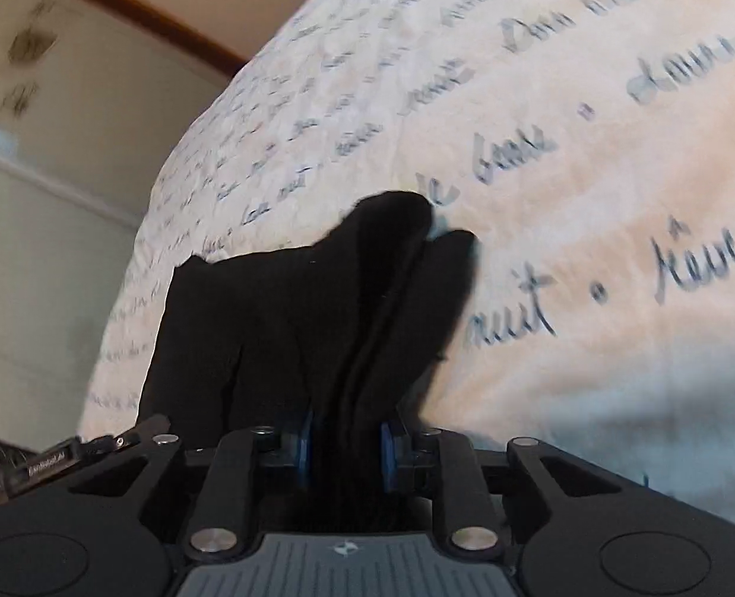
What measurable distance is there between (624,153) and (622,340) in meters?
0.066

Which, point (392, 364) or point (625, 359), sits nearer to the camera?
point (625, 359)

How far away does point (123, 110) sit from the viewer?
3.968 ft

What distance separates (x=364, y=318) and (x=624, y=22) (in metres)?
0.172

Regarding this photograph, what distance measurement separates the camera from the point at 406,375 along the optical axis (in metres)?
0.136

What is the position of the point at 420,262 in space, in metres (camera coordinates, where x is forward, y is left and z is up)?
(0.147, -0.018, 0.012)

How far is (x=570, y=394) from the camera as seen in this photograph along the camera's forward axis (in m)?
0.121

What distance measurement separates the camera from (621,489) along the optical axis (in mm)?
66

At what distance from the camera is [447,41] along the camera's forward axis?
0.788 ft

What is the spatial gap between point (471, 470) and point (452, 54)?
237mm

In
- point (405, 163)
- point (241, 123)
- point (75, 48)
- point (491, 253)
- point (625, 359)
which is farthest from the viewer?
point (75, 48)

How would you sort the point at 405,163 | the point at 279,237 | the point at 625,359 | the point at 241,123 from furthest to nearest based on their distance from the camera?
the point at 241,123 → the point at 279,237 → the point at 405,163 → the point at 625,359

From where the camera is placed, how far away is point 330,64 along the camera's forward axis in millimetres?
378

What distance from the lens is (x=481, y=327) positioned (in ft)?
0.498

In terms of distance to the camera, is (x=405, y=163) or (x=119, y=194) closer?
(x=405, y=163)

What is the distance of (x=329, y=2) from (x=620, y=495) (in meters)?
0.612

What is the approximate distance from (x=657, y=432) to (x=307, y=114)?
36.1cm

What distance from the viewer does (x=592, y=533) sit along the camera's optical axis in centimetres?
5.5

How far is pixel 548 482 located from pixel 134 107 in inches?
62.01

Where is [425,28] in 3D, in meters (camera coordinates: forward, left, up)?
(0.270, -0.042, 0.190)

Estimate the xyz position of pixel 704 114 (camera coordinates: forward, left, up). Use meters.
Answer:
(0.108, -0.114, 0.063)

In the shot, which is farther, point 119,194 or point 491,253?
point 119,194

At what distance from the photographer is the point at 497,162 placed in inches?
6.94
